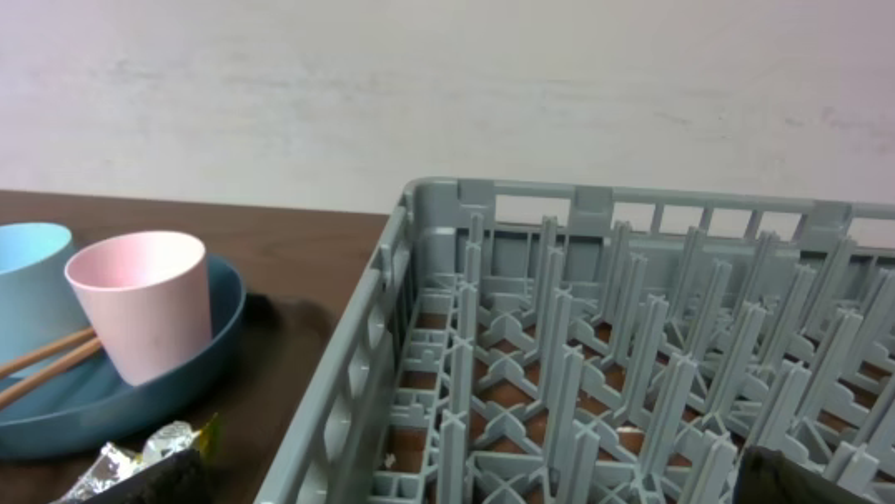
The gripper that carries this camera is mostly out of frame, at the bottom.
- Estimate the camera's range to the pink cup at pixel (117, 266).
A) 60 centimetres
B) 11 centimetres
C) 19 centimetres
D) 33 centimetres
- D) 33 centimetres
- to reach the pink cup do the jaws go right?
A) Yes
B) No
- B) No
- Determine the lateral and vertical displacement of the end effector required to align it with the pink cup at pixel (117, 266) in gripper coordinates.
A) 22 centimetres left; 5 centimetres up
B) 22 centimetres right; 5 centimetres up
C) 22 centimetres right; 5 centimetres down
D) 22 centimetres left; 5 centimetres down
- D) 22 centimetres left; 5 centimetres down
